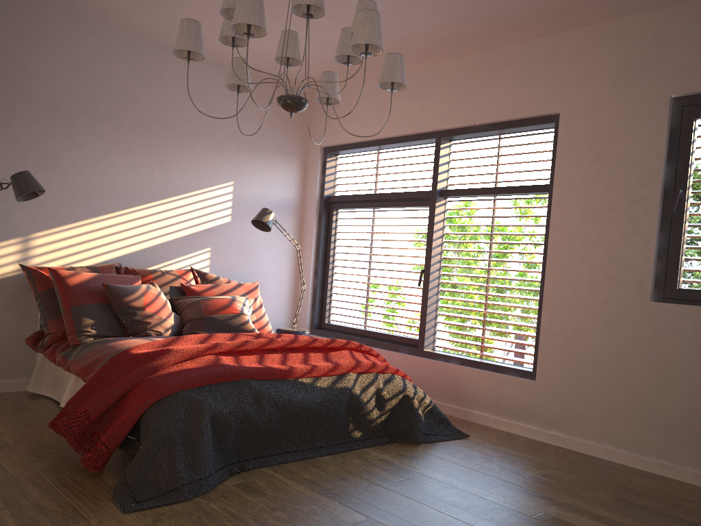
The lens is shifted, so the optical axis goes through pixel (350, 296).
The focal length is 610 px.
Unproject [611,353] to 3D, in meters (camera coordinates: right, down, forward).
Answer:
(1.72, 0.37, 4.00)

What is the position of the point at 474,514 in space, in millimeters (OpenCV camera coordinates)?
(590, 1042, 2895)

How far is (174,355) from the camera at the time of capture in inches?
130

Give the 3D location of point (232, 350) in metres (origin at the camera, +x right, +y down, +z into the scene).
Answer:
(-0.69, 0.32, 3.57)

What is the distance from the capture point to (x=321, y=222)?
626 centimetres

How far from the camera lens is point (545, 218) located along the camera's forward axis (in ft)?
15.0

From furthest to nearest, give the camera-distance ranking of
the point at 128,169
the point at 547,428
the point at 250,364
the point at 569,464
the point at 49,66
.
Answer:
the point at 128,169 → the point at 49,66 → the point at 547,428 → the point at 569,464 → the point at 250,364

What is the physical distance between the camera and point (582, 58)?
420 centimetres

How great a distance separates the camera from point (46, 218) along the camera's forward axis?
4.68m

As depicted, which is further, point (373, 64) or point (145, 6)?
point (373, 64)

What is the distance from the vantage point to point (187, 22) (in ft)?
9.92

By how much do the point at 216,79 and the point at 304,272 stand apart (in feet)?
6.75

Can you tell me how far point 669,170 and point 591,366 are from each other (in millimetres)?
1349

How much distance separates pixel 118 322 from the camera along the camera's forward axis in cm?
436

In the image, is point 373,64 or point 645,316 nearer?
point 645,316

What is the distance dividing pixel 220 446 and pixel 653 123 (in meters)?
3.27

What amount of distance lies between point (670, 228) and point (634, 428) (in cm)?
129

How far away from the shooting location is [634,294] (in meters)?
3.90

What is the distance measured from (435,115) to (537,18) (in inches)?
47.7

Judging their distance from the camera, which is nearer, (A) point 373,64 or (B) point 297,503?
(B) point 297,503

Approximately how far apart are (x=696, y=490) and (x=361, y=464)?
194 cm

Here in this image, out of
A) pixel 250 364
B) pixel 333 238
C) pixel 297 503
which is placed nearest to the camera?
pixel 297 503

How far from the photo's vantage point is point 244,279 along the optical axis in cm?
595
